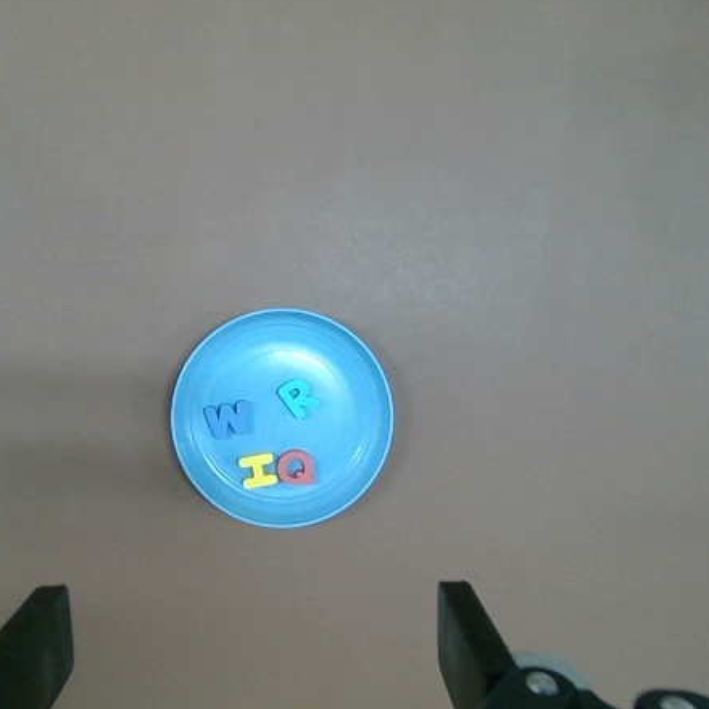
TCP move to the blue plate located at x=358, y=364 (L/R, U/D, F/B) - Right by 70mm / up by 13mm / forward by 406mm.
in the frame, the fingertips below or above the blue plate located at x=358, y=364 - Below.
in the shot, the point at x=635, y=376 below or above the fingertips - Above.
